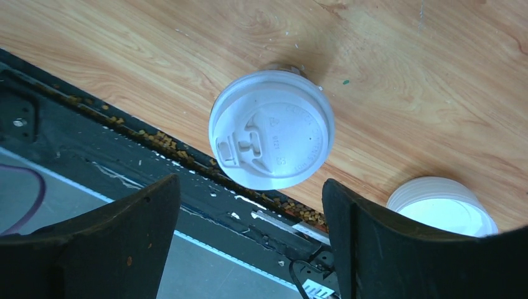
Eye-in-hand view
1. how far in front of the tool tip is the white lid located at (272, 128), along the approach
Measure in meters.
0.041
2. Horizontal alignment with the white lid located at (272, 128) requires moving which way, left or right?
right
